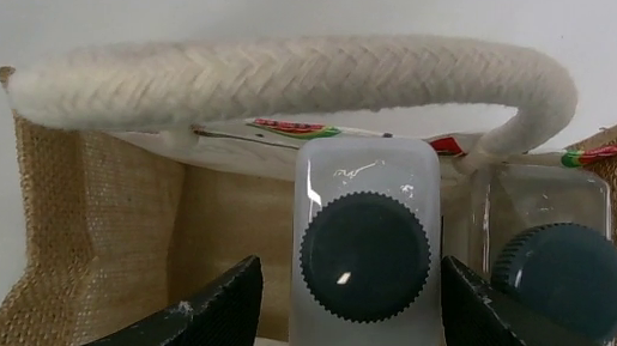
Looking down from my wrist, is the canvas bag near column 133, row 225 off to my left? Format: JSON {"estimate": true}
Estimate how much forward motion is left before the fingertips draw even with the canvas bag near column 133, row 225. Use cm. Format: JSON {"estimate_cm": 4.6}
